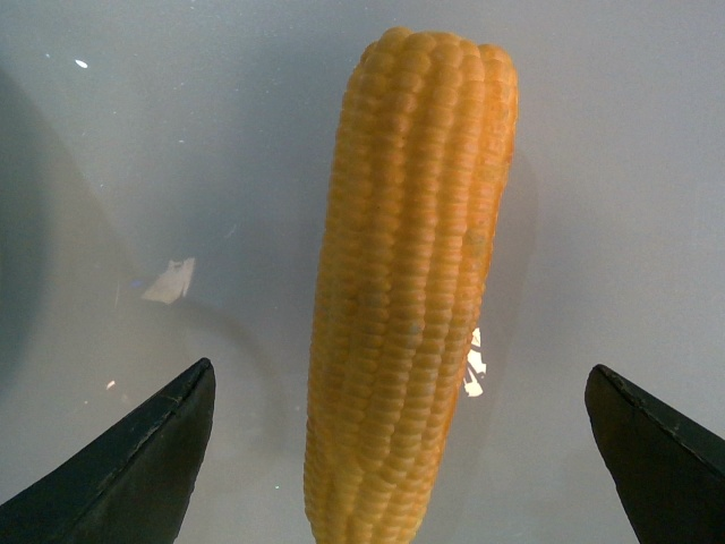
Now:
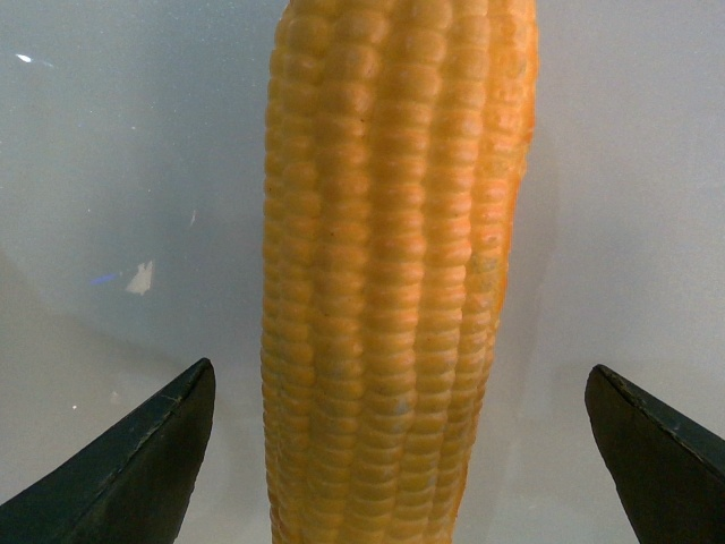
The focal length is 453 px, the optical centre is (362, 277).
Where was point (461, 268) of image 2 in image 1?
[459, 238]
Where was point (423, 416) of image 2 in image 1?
[427, 339]
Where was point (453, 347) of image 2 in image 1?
[451, 293]
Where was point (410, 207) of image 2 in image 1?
[429, 194]
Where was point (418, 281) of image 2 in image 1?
[431, 243]
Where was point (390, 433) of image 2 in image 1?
[405, 347]
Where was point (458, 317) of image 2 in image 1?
[456, 272]
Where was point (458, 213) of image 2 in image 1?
[459, 201]
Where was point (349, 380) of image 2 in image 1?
[380, 308]
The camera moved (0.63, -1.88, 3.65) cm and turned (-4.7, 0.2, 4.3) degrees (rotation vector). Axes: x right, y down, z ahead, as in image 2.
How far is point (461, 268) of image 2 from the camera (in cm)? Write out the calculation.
In image 1: (459, 238)
Lens distortion: small
With the camera's turn undone = (459, 238) rotated by (4.7, -0.2, -4.3) degrees = (454, 193)
Shift in y = 193 - 268 = -75 px
Pixels from centre = 193 - 277 = -84 px
Depth = (focal length × move down - pixels from centre × move ahead) / shift = (453 × (-1.88) - (-84) × 3.65) / (-75) = (-851.64 - (-306.6)) / (-75) = -545.04 / (-75) = 7.3 cm
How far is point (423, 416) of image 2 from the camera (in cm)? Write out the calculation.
In image 1: (427, 339)
Lens distortion: small
With the camera's turn undone = (427, 339) rotated by (4.7, -0.2, -4.3) degrees = (428, 297)
Shift in y = 297 - 416 = -119 px
Pixels from centre = 297 - 277 = 20 px
Depth = (focal length × move down - pixels from centre × move ahead) / shift = (453 × (-1.88) - 20 × 3.65) / (-119) = (-851.64 - 73) / (-119) = -924.64 / (-119) = 7.8 cm
